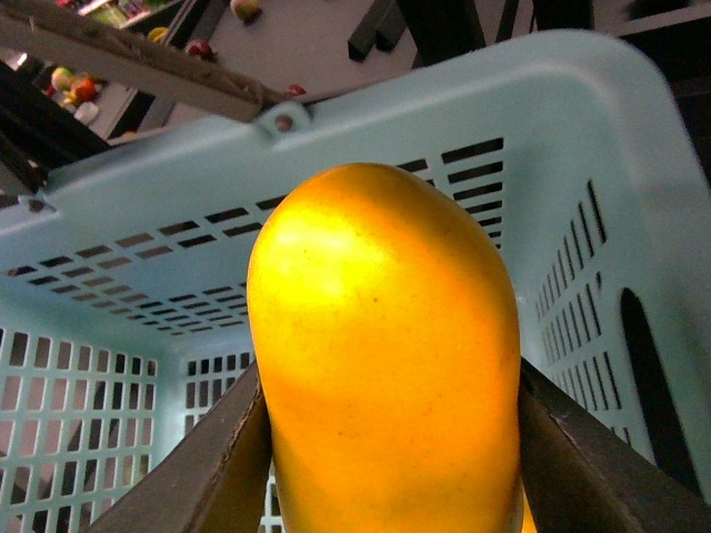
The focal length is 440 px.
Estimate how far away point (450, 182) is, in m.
0.202
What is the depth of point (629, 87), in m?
0.138
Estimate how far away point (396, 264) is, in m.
0.068
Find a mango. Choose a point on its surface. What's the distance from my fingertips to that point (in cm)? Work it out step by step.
Where the fingertips would meet: at (390, 371), depth ≈ 10.0 cm
Mango: at (383, 368), depth ≈ 6.9 cm
Ahead = object depth − fingertip depth = 6.9 − 10.0 = -3.1 cm
Right of the fingertips ≈ -0.4 cm
Down from the fingertips ≈ -0.7 cm
Total distance = √(ahead² + right² + down²) = √((-3.1)² + (-0.4)² + (-0.7)²) = 3.2 cm
